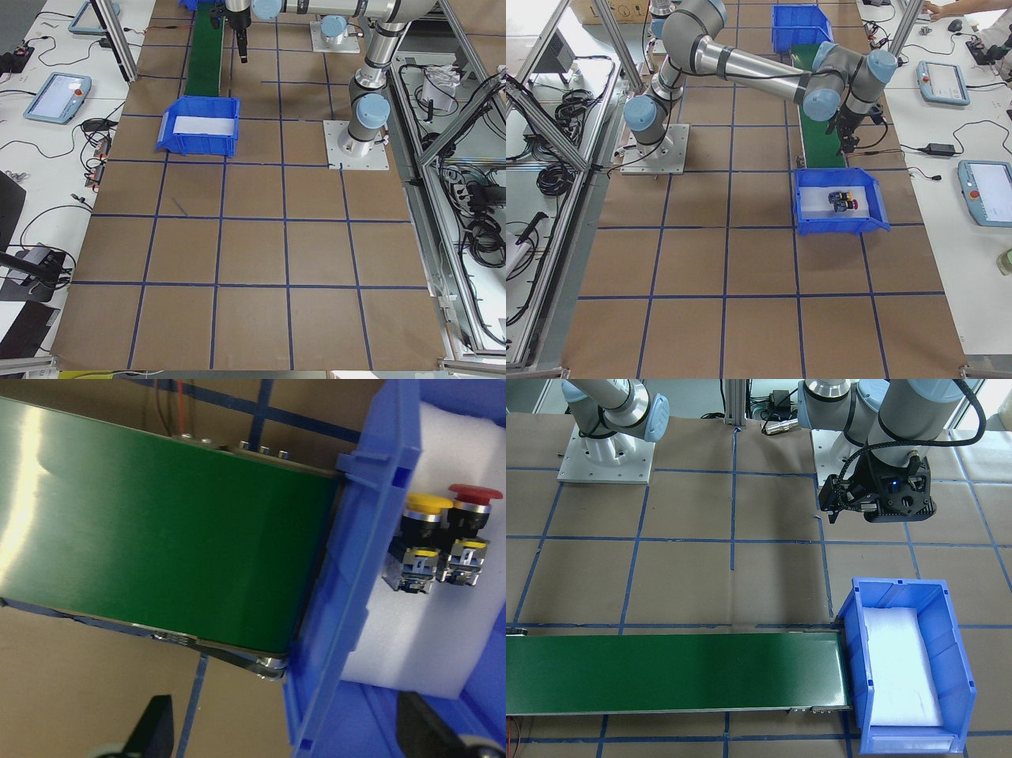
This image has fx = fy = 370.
In this image, is the red mushroom-capped push-button @ (466, 537) over 20 centimetres away from the camera? True or false?
Answer:
True.
How far is the red mushroom-capped push-button @ (466, 537) from the yellow-capped push-button @ (417, 537), in centimeters? Leave out the unit.
Answer:
3.9
Could you estimate how far the yellow-capped push-button @ (417, 537) is from the camera, in centimeters? Leave out the unit.
Answer:
29.8
Which sits further from the lens, point (446, 628) or point (326, 550)?
Answer:
point (446, 628)
I want to know how far point (103, 723) is from point (184, 686). Give it in centimeters. Leave out the unit.
Answer:
11.0
